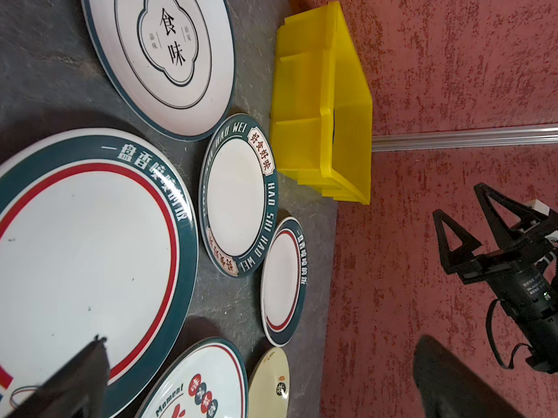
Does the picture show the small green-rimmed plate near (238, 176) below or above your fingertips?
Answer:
Above
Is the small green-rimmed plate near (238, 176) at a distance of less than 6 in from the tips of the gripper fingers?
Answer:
No
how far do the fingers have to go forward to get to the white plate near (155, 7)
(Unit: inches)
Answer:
About 9.3 in
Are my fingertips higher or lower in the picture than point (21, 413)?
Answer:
Higher
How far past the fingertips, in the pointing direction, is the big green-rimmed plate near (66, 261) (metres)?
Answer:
About 0.095 m
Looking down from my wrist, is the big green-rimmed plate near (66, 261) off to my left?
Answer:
Yes
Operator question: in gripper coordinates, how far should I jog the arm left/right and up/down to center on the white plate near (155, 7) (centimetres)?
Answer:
8.6 cm to the left, 9.0 cm up
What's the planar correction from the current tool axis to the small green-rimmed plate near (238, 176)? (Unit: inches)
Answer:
0.9 in to the left, 3.3 in down
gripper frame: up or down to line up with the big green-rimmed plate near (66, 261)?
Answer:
Down
